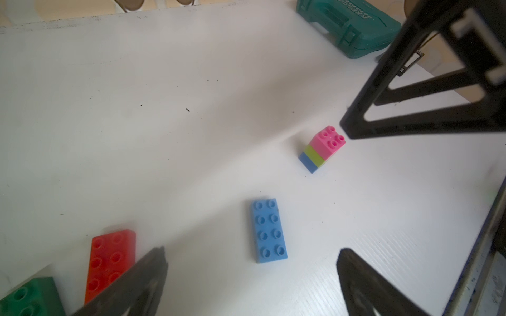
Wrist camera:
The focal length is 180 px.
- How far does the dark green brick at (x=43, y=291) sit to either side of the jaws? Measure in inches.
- 7.1 inches left
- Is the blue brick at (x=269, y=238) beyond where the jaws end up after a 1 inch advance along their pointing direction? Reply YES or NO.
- YES
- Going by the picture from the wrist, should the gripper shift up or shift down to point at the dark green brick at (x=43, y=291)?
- Down
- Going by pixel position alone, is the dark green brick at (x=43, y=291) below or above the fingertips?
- Below
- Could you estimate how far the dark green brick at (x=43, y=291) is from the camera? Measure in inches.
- 6.0 inches
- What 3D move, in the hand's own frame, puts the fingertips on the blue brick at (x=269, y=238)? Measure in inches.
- 0.8 inches right, then 3.1 inches down, then 3.0 inches forward
